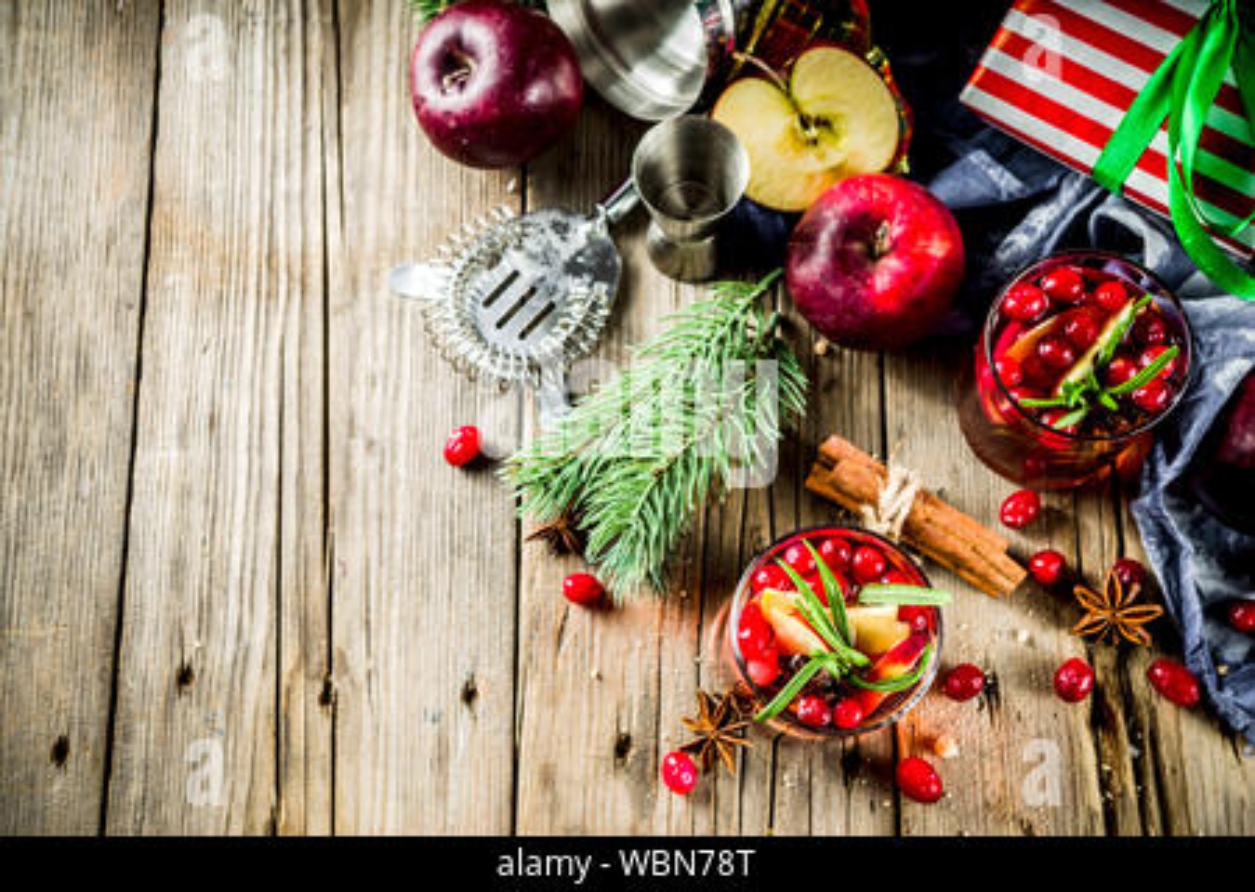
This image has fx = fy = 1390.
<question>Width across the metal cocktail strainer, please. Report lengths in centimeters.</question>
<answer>9.1</answer>
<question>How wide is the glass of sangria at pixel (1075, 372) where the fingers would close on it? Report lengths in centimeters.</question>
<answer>7.8</answer>
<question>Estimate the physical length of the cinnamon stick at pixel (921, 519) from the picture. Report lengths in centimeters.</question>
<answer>10.1</answer>
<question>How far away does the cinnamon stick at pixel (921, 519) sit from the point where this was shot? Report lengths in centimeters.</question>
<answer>59.1</answer>
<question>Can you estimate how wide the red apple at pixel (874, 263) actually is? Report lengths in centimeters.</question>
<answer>7.1</answer>
